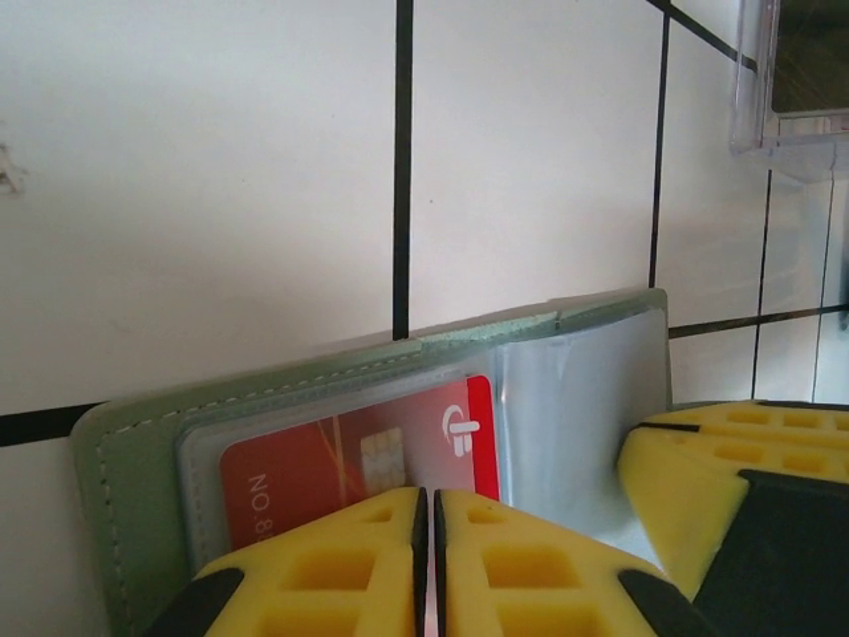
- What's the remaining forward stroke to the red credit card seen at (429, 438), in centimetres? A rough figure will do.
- roughly 1 cm
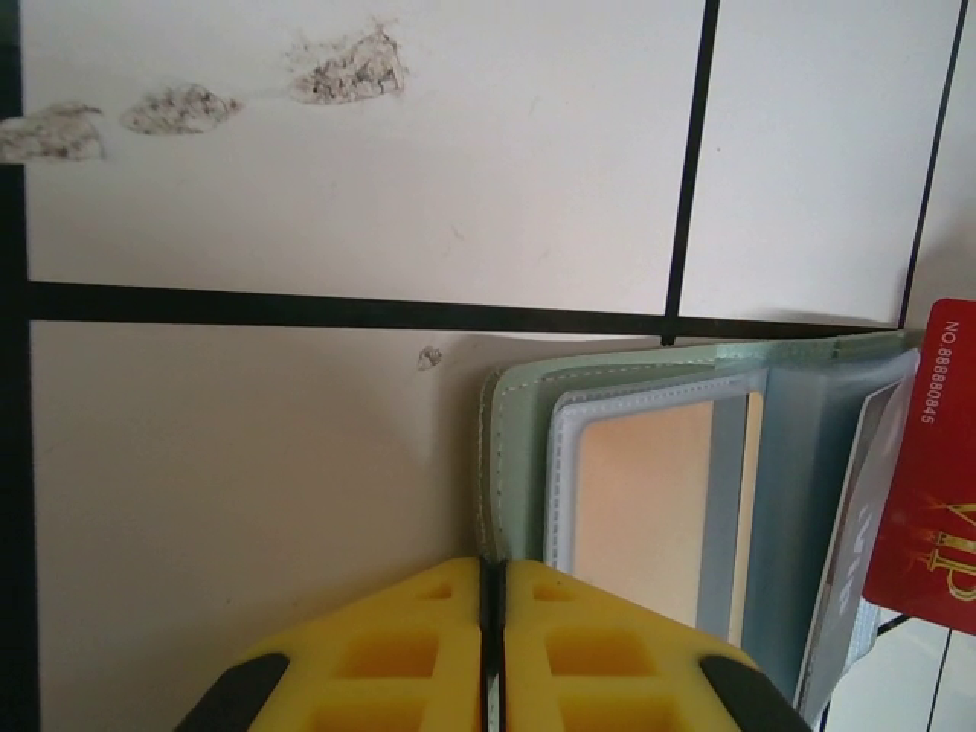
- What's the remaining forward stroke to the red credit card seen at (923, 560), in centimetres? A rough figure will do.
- roughly 5 cm
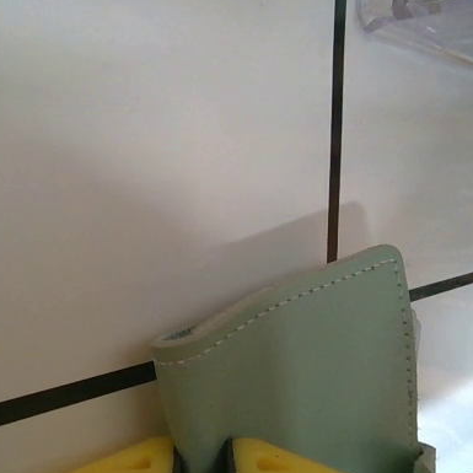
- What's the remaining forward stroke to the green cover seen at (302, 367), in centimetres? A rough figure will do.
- roughly 1 cm
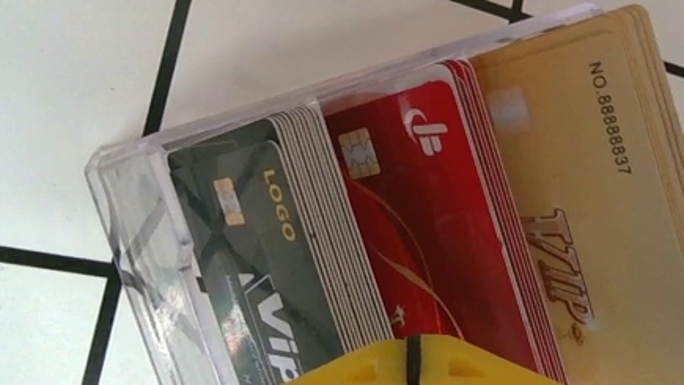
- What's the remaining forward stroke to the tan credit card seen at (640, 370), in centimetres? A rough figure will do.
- roughly 4 cm
